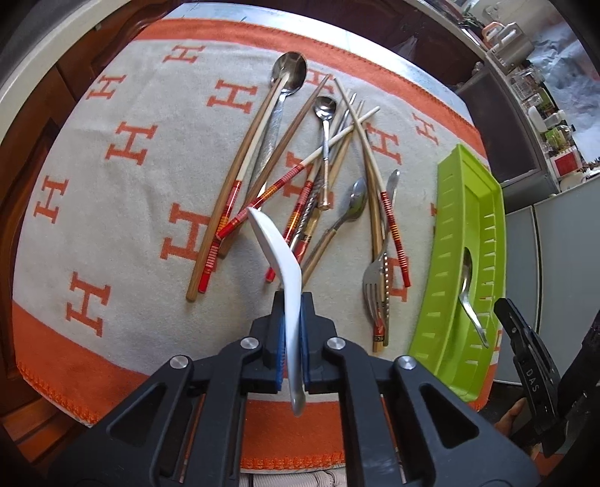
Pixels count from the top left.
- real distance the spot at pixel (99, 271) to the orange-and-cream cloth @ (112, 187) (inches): 2.9
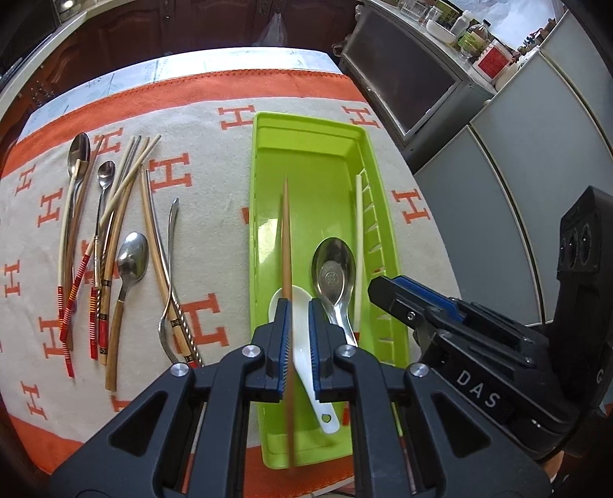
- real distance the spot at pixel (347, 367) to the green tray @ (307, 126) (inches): 8.6
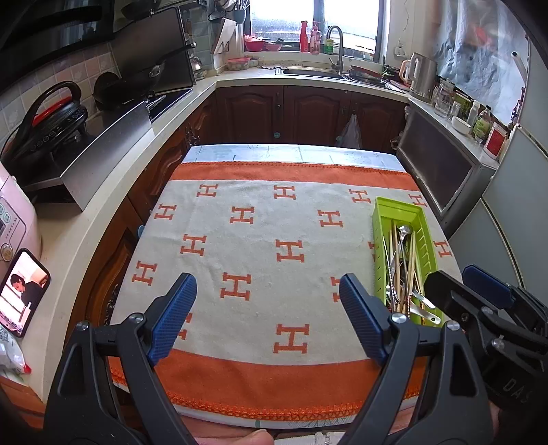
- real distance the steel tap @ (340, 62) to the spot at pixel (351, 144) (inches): 25.1
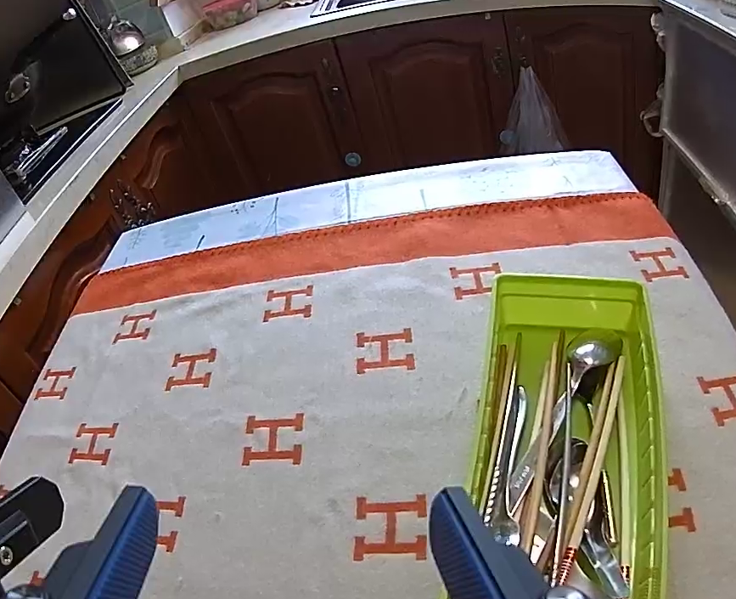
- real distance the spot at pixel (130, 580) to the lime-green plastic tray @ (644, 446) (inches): 11.9
